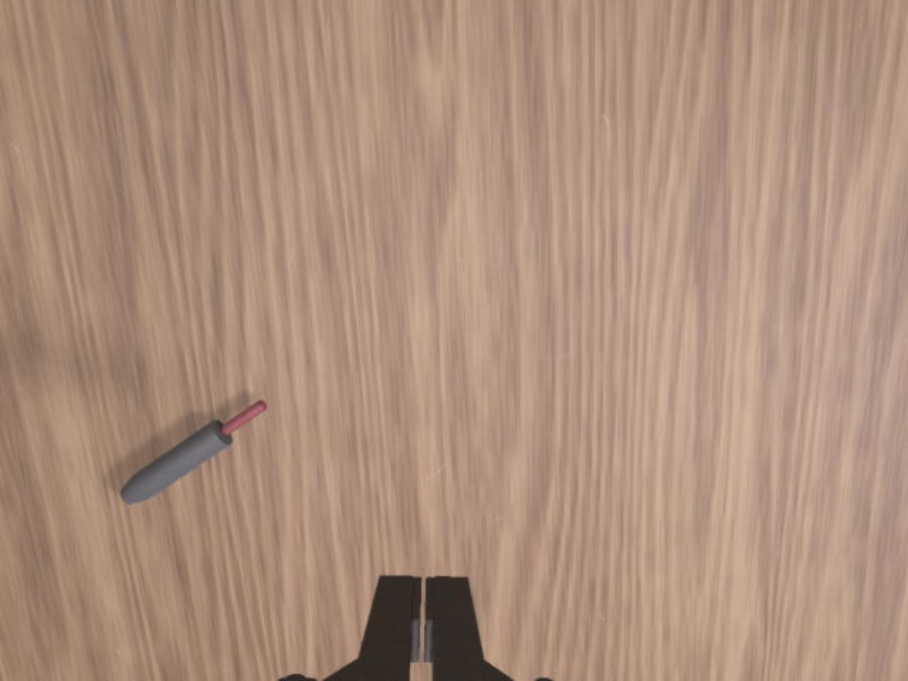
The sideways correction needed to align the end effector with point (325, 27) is 0.030 m to the left.
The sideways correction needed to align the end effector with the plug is 0.081 m to the left.
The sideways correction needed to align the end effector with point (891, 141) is 0.154 m to the right.
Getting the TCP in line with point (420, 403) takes 0.002 m to the left and 0.015 m up.
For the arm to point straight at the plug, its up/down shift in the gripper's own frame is 0.001 m up.
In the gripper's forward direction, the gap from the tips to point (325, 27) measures 0.088 m.
